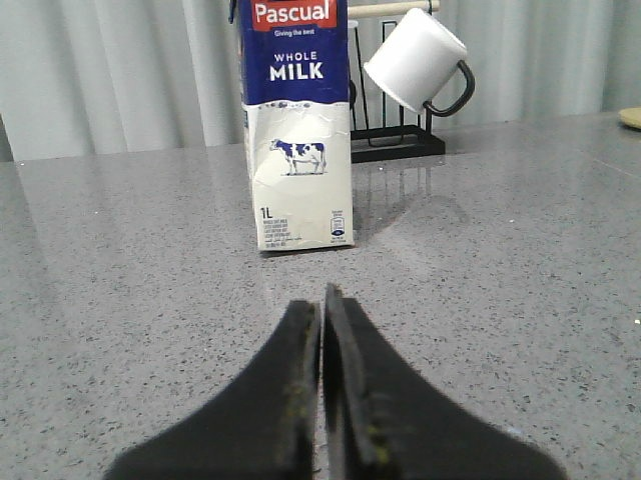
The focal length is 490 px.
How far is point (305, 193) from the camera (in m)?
0.35
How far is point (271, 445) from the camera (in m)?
0.06
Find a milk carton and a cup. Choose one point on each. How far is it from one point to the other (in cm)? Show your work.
Milk carton: pixel (294, 69), depth ≈ 32.6 cm
Cup: pixel (422, 54), depth ≈ 53.6 cm
Offset across the image ≈ 15.0 cm
Depth offset = 53.6 − 32.6 = 21.0 cm
Straight-line distance = √(offset across the image² + depth offset²) = √(15.0² + 21.0²) = 25.8 cm
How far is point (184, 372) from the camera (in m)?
0.25
